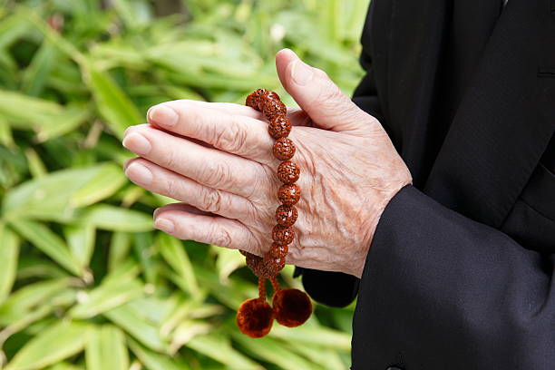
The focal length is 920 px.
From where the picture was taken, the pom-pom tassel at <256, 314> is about 60 cm away.
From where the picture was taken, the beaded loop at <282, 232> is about 55 cm away.
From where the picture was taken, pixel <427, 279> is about 53 cm away.
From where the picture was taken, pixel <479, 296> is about 51 cm away.
